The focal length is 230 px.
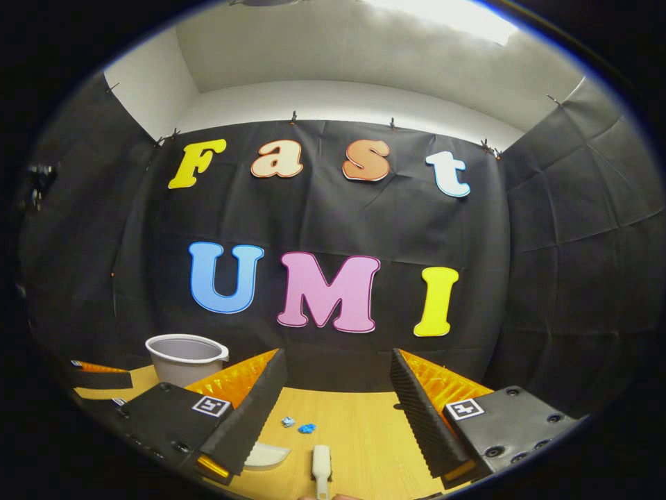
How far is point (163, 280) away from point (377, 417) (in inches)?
38.90

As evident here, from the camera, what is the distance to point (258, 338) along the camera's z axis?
0.71m

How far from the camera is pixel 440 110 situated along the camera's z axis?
1.42 m

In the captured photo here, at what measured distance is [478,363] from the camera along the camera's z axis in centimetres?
71.2

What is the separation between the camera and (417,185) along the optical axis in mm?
826

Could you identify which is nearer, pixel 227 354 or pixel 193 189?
pixel 227 354

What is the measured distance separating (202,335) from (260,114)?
161.3 centimetres

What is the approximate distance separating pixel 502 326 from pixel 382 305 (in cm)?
62.6

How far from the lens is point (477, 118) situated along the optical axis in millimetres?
1428

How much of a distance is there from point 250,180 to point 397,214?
1.961ft

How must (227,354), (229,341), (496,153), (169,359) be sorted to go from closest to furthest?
(169,359) → (227,354) → (229,341) → (496,153)

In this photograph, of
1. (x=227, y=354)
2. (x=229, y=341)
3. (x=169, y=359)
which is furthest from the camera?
(x=229, y=341)

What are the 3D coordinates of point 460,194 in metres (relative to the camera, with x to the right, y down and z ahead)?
(0.553, -0.281, 0.827)

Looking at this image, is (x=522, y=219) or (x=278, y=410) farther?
(x=522, y=219)

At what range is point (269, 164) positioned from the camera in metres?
0.83

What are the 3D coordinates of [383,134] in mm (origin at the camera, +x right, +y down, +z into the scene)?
(232, -619, 896)

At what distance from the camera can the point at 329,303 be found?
0.73m

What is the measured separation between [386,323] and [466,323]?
356 mm

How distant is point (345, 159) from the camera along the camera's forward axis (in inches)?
33.20

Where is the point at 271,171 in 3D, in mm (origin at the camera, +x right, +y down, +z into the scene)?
(-248, -357, 821)

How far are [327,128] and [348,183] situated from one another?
0.37 metres

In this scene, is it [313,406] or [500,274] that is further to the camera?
[500,274]

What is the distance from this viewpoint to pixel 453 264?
775mm
